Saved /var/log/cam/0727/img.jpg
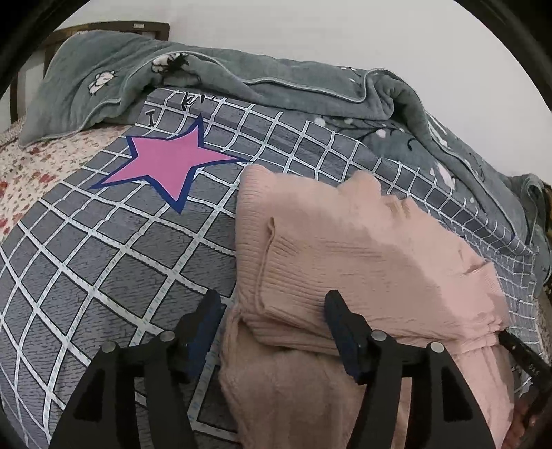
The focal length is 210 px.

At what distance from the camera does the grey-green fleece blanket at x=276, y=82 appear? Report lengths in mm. 281 mm
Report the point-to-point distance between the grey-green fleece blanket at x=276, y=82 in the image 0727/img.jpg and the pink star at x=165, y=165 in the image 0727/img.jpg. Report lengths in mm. 231 mm
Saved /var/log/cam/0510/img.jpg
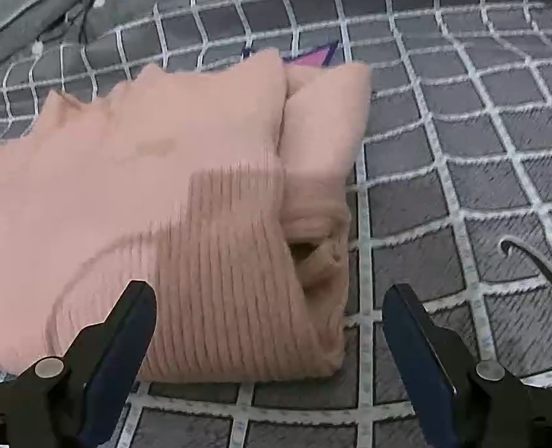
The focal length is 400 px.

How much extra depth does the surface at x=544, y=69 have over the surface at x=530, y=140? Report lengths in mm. 27 mm
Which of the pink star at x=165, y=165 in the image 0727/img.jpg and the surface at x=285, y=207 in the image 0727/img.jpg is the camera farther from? the pink star at x=165, y=165 in the image 0727/img.jpg
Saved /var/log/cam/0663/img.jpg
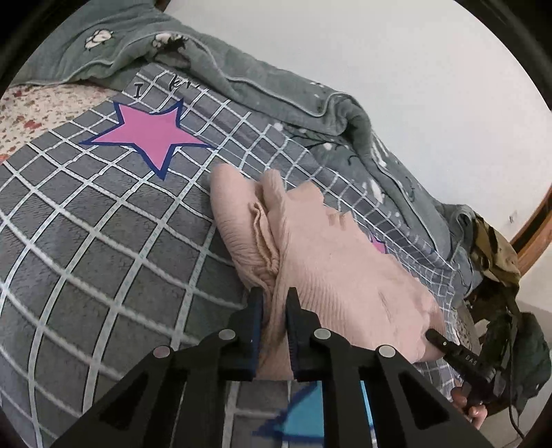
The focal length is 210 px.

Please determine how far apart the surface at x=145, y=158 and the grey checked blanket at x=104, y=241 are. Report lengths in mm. 120 mm
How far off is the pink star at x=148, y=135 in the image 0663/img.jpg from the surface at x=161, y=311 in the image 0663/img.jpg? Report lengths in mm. 220 mm
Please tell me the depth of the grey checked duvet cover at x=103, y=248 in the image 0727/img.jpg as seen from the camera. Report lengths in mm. 117 mm
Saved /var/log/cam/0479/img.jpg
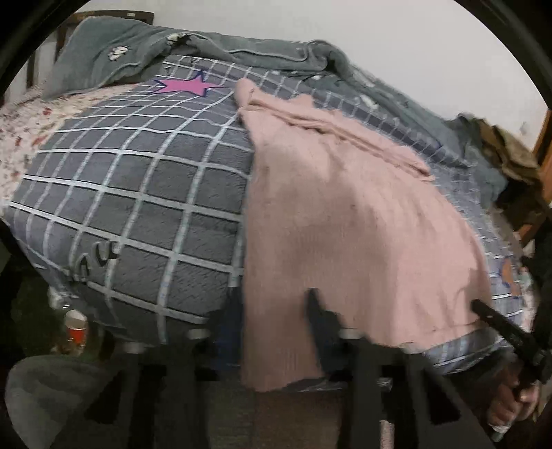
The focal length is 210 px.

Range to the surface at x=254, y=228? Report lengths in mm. 137 mm
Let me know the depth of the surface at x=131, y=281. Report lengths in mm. 112 mm
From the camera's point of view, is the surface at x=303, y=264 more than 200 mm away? no
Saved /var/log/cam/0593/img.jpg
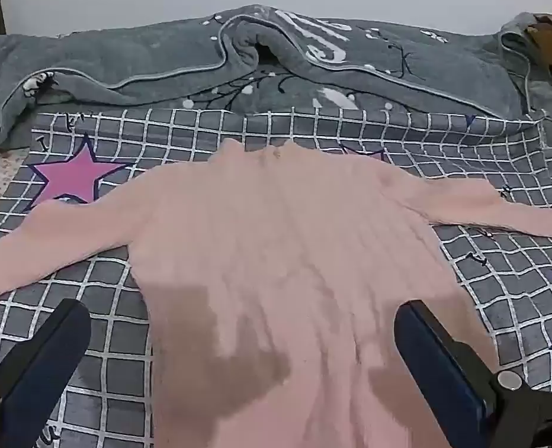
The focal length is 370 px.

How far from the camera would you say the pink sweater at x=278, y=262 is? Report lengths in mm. 389 mm
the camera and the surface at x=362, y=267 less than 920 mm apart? yes
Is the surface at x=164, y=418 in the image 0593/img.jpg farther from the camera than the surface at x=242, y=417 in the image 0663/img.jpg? yes
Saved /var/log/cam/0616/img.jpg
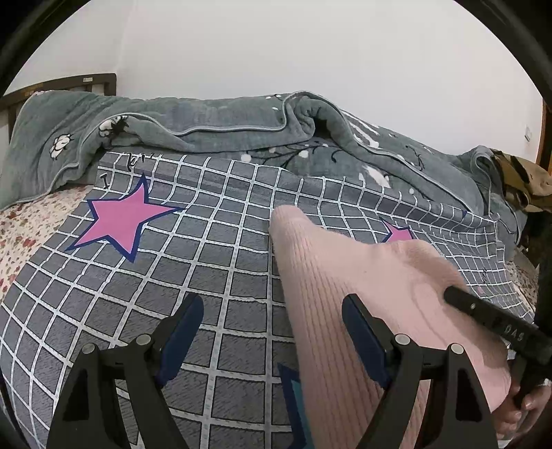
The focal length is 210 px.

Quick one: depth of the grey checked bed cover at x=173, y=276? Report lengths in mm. 198 mm
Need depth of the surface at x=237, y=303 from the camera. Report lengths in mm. 190 mm
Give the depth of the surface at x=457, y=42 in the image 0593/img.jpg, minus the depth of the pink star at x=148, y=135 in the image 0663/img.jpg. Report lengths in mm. 597 mm
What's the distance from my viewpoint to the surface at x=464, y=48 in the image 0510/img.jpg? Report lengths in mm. 247 mm
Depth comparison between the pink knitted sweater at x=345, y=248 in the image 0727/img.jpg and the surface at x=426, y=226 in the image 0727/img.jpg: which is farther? the surface at x=426, y=226 in the image 0727/img.jpg
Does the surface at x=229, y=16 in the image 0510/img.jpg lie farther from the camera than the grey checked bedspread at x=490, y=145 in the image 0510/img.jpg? yes
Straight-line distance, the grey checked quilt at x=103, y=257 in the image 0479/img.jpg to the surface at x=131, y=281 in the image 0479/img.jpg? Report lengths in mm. 29 mm
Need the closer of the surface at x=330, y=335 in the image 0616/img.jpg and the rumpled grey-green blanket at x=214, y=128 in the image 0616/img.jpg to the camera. the surface at x=330, y=335 in the image 0616/img.jpg
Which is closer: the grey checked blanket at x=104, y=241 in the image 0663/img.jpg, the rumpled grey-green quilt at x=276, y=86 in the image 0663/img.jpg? the grey checked blanket
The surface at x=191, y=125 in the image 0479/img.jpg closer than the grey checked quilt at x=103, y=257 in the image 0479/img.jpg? no
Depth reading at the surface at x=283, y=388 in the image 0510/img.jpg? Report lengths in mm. 136 mm
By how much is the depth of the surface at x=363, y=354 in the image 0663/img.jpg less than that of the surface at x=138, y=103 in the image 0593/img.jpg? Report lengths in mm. 523 mm
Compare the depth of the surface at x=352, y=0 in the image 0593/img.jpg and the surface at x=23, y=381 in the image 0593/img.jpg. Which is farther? the surface at x=352, y=0 in the image 0593/img.jpg
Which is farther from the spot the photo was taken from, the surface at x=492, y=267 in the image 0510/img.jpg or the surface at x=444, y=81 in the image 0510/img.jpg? the surface at x=444, y=81 in the image 0510/img.jpg
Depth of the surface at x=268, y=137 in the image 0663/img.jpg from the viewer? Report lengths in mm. 335 mm
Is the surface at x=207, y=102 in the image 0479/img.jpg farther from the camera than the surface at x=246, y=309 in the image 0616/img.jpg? yes
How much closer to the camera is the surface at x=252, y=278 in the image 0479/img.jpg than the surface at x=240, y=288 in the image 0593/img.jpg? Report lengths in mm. 235 mm
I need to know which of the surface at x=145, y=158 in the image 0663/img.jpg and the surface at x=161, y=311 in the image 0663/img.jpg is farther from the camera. the surface at x=145, y=158 in the image 0663/img.jpg
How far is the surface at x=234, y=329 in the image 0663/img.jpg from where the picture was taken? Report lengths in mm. 80 mm
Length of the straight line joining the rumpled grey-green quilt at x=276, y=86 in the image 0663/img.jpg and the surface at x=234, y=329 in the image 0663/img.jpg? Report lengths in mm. 452 mm
